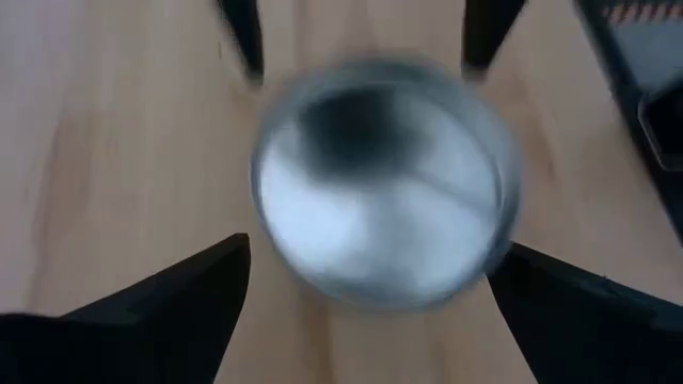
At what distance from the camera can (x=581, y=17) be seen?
0.239 m

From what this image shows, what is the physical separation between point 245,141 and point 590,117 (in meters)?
0.207

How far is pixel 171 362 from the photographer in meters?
0.065

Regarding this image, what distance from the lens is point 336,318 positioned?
16.0 centimetres

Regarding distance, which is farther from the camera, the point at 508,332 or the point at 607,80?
the point at 607,80

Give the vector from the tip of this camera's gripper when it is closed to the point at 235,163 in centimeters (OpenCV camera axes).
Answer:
(-6.8, -3.6, 7.4)

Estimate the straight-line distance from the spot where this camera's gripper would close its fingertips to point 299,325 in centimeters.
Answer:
7.0

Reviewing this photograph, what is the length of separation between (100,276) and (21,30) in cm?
16.4

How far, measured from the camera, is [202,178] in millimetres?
179

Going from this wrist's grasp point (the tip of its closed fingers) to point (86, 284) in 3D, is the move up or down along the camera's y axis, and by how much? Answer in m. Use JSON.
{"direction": "down", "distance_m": 0.022}

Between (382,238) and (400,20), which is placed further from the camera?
(400,20)

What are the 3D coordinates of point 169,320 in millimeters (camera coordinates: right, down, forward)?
(-32, 23, 64)

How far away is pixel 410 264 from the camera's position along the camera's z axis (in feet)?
0.272

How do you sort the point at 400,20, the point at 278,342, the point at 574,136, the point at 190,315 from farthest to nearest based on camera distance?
the point at 400,20 > the point at 574,136 > the point at 278,342 > the point at 190,315

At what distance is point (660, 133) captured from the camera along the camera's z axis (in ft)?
0.630

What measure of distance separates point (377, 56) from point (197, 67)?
10.8 centimetres

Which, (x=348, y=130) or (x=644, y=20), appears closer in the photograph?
(x=348, y=130)

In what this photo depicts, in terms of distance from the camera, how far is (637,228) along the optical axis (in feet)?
0.611

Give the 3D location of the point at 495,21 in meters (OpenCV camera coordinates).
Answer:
(0.046, -0.052, 0.103)

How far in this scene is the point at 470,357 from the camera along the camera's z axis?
0.158 metres

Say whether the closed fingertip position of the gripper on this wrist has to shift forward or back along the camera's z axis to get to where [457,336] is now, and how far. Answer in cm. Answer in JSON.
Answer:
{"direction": "forward", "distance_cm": 5.1}

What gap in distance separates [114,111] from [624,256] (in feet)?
0.939

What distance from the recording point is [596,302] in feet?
0.218

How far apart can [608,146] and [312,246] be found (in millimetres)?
208

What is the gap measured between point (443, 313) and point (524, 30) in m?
0.195

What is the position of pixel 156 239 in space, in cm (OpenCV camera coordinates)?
(-9.1, 2.1, 16.7)

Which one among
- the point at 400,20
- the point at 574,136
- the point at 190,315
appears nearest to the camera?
the point at 190,315
